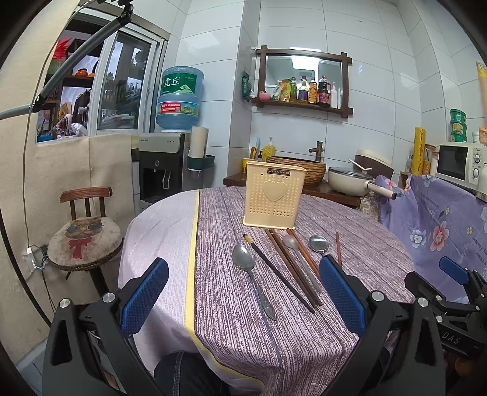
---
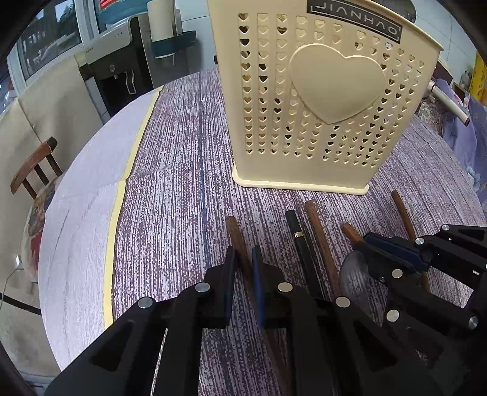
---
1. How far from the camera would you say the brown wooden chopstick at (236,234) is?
Roughly 13.6 centimetres
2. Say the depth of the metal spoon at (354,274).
Roughly 11.3 centimetres
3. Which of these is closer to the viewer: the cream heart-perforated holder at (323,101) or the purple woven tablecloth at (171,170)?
The cream heart-perforated holder
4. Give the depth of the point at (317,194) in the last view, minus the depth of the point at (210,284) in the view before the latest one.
-9.6 centimetres
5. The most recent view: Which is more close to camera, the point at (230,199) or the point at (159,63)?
The point at (230,199)
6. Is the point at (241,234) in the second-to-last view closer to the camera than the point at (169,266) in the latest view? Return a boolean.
False
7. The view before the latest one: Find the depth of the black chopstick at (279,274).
Roughly 28.7 centimetres
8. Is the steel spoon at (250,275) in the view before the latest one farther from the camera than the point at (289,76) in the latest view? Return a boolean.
True
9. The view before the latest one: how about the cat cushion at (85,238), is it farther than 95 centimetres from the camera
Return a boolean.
False
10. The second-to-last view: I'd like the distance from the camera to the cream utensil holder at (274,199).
Roughly 43.6 centimetres
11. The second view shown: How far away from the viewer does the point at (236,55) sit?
Roughly 7.1 centimetres
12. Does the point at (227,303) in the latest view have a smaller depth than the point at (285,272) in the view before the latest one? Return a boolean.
True
